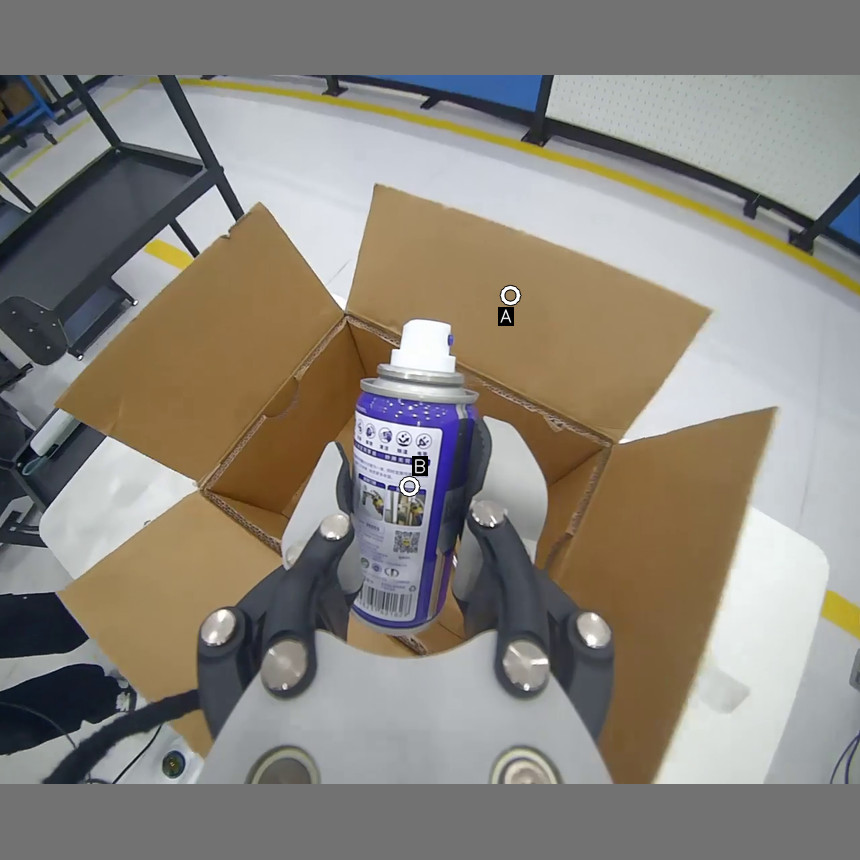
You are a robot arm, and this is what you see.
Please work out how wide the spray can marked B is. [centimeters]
4 centimeters
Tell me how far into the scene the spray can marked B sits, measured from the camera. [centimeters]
10 centimeters
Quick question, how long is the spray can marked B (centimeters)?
11 centimeters
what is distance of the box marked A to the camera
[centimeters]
28 centimeters
